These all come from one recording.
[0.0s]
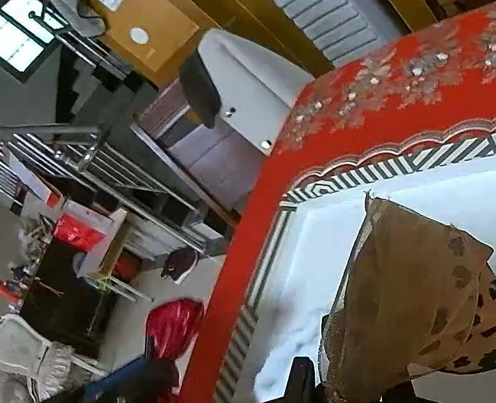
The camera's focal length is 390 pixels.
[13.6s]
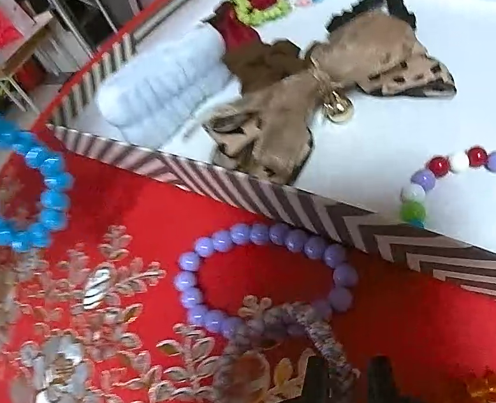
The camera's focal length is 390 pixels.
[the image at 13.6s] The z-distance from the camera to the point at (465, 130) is 16.3 cm.
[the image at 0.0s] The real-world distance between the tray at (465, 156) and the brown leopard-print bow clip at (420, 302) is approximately 21.8 cm.
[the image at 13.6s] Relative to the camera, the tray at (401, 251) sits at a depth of 12.5 cm.
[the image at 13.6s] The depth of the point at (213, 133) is 17.5 cm.
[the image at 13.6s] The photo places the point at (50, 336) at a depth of 19.5 cm.
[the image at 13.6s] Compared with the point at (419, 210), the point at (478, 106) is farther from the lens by 2.6 cm.
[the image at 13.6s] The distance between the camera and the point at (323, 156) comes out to 18.4 cm.
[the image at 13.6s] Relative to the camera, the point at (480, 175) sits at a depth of 14.6 cm.
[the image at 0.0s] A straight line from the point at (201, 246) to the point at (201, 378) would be 204.4 cm long.
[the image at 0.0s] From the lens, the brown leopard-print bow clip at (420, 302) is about 8.8 cm away.
